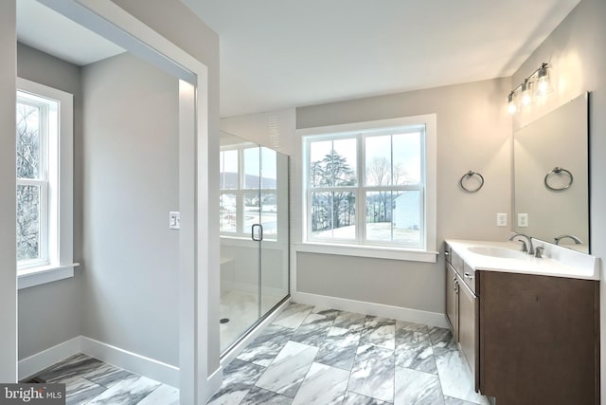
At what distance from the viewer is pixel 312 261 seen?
3.17 m

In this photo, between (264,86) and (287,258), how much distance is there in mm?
1997

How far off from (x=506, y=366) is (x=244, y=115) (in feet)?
11.6

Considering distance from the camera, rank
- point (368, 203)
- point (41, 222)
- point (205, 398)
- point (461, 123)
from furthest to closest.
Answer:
point (368, 203) > point (461, 123) > point (41, 222) > point (205, 398)

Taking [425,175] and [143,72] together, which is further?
[425,175]

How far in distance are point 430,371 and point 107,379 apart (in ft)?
7.72

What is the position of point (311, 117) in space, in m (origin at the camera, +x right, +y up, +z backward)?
(0.11, 1.03, -3.13)

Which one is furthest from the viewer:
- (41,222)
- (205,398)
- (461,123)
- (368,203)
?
(368,203)

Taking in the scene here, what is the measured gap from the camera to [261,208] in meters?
2.83

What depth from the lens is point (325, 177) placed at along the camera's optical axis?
320 cm

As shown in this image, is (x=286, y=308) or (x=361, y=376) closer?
(x=361, y=376)

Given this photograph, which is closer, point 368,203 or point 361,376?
point 361,376

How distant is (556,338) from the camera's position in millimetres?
1496

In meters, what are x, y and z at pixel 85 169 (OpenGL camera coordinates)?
(-1.78, 0.27, -2.12)

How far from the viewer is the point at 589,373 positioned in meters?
1.46

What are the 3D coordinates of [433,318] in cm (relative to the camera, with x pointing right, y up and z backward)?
(133, -118, -264)

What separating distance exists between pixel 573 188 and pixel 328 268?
2209 millimetres

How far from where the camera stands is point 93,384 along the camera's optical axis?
5.89 ft

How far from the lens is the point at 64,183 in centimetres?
205

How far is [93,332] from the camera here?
82.8 inches

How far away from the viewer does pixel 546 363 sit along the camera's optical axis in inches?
59.4

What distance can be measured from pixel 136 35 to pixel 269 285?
2502mm

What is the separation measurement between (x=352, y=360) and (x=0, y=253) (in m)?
2.16
